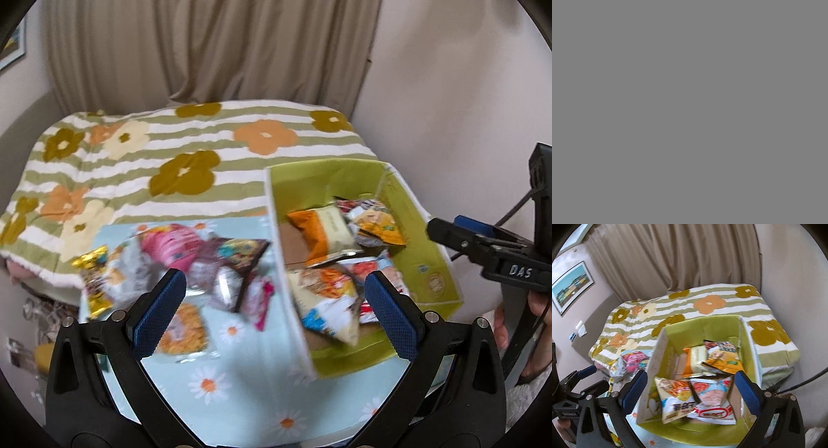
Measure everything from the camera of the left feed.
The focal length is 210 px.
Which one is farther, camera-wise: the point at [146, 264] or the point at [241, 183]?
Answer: point at [241, 183]
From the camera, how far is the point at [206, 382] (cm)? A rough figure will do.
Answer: 22
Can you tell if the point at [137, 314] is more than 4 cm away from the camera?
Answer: yes
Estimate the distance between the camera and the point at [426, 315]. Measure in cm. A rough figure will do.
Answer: 6
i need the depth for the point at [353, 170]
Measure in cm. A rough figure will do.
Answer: 38
